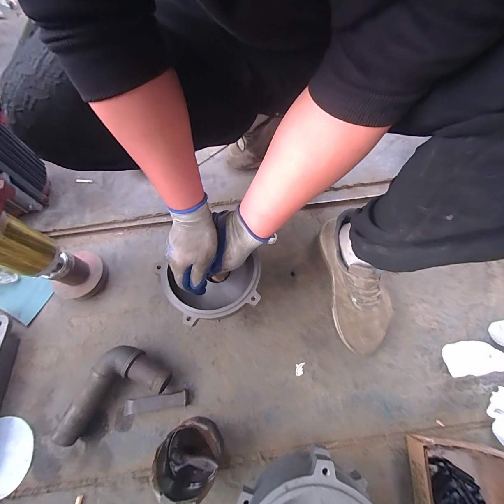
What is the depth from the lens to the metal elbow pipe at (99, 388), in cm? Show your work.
Edge pixels: (52, 439), (170, 371)
Physical size across the line of sight ≈ 27.1 cm
Size in the image = √((170 - 52)² + (439 - 371)²) = 136 px
Focal length ≈ 250 px
Depth = focal length × physical size / size in the image = 250 × 27.1 / 136 = 49.8 cm
